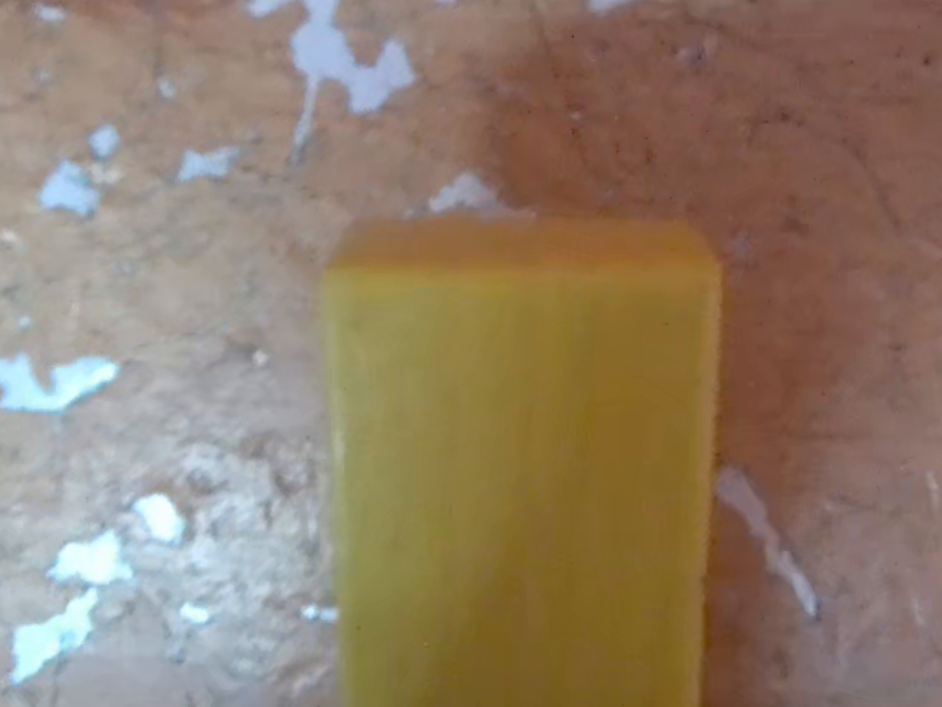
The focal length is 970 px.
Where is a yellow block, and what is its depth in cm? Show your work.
Pixel: (526, 342)
Endpoints: (343, 691), (698, 691)
Apparent size = 698 - 343 = 355 px
Actual size ≈ 3.0 cm
Distance = focal length * actual size / apparent size = 970 * 3.0 / 355 = 8.2 cm
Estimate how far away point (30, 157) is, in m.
0.10
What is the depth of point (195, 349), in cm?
10.7
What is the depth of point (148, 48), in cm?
10.1
